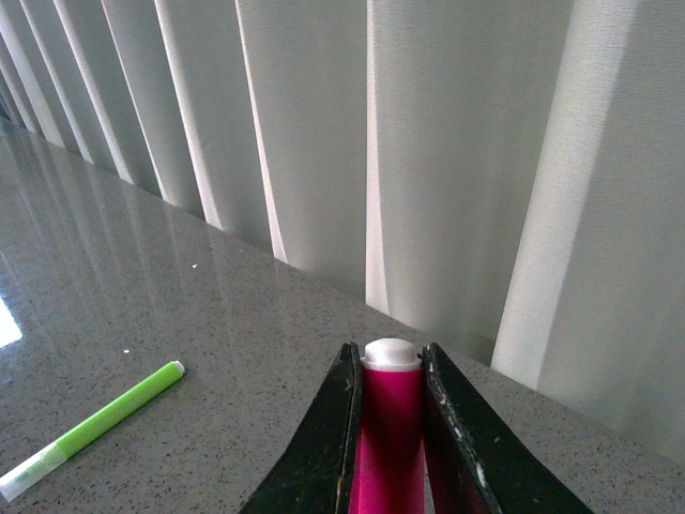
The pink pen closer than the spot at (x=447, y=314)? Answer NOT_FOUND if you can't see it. yep
